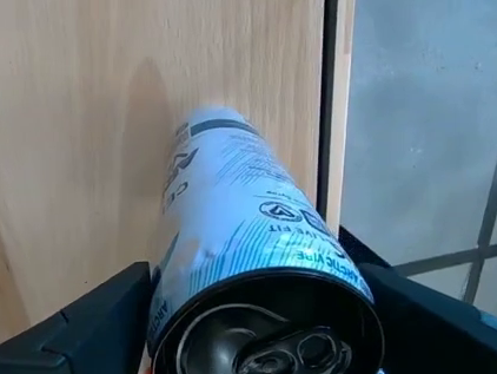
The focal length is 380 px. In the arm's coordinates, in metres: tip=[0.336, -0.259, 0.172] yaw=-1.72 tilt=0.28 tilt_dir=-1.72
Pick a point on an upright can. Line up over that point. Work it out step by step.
Upright can: at (243, 224)
Where the gripper would land: (263, 278)
Gap right in the picture: about -0.009 m
Gap up in the picture: about 0.022 m
Picture right, in the arm's axes = (cos(yaw), sin(yaw)) = (cos(-1.72), sin(-1.72)) = (-0.149, -0.989)
Picture up, in the arm's axes = (-sin(yaw), cos(yaw)) = (0.989, -0.149)
Move = gap right * picture right + gap up * picture up = -0.009 * (-0.149, -0.989) + 0.022 * (0.989, -0.149) = (0.023, 0.006) m
New position = tip + move = (0.336, -0.259) + (0.023, 0.006) = (0.359, -0.253) m
Distance to move = sqrt(0.023^2 + 0.006^2) = 0.024 m
Already lined up (within 0.02 m)? 0.024 >= 0.02, so no
